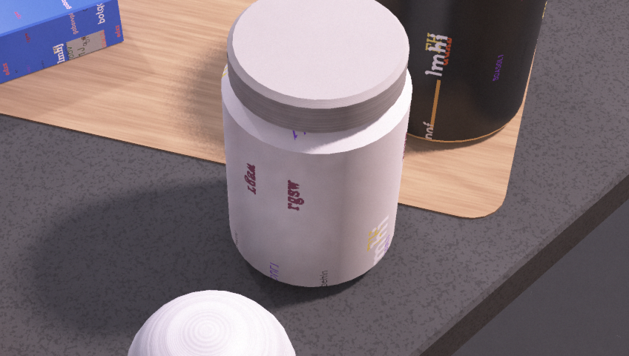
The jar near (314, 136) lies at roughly 33.4 cm from the camera.
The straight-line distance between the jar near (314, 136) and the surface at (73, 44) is 18.2 cm.
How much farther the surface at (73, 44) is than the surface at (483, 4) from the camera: 8.5 cm.
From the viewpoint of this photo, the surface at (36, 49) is 46.4 cm away.
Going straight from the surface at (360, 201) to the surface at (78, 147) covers 14.6 cm.
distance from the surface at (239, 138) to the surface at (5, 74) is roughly 16.6 cm
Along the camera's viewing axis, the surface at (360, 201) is 35.9 cm out.
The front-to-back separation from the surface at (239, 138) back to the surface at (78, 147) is 9.7 cm.
